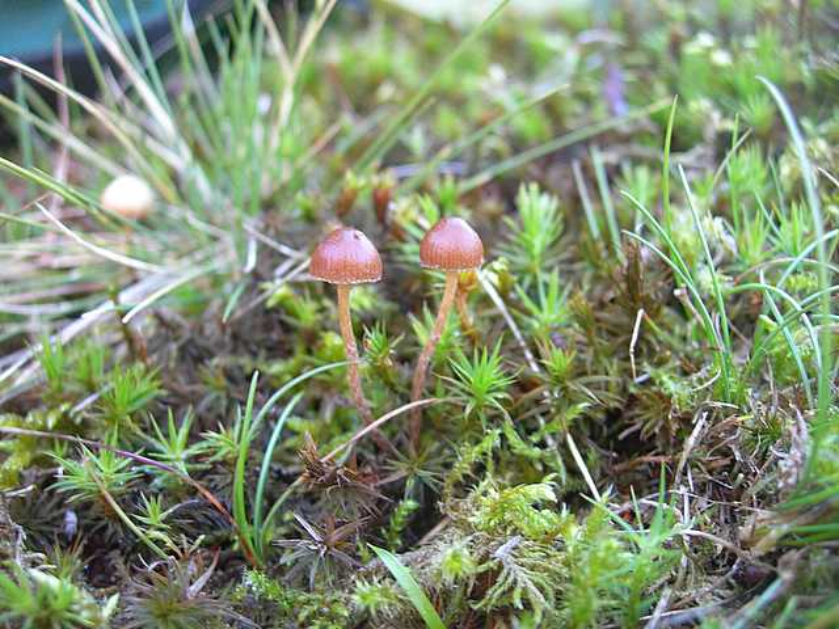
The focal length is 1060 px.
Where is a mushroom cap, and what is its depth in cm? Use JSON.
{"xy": [346, 258], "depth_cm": 16.2}
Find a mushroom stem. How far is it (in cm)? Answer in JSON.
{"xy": [430, 354], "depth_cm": 17.6}
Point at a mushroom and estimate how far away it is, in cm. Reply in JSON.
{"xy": [450, 260], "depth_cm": 16.4}
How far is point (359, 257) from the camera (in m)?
0.162
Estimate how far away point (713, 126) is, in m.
0.227
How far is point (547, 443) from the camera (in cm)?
17.7
